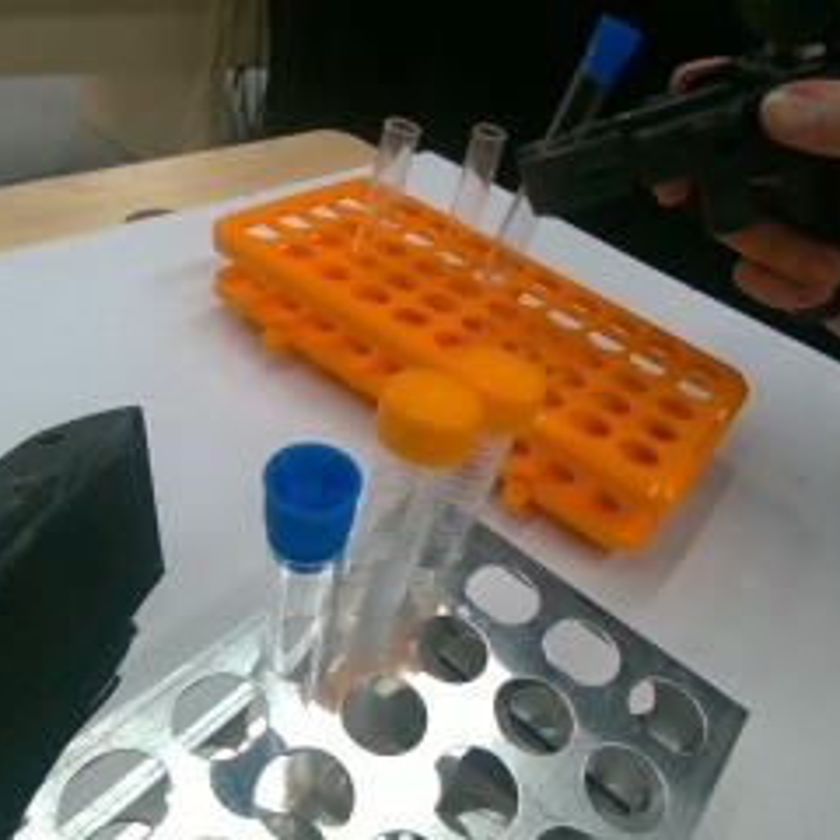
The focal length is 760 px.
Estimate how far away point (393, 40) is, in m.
1.384
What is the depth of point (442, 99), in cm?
135.2
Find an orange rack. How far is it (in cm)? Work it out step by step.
Pixel: (369, 295)
Edges: (222, 222), (694, 475)
Span in the image = √((694 − 222)² + (475 − 222)²) = 536 px
Physical span ≈ 23.9 cm
Distance = focal length × physical span ÷ span in the image = 760 × 23.9 ÷ 536 = 33.9 cm
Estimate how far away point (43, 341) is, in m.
0.336
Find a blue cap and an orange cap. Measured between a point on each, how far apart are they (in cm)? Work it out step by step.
Blue cap: pixel (309, 474), depth ≈ 13.1 cm
Orange cap: pixel (428, 414), depth ≈ 14.9 cm
Offset across the image ≈ 2.3 cm
Depth offset = 14.9 − 13.1 = 1.8 cm
Distance = √(offset across the image² + depth offset²) = √(2.3² + 1.8²) = 2.9 cm
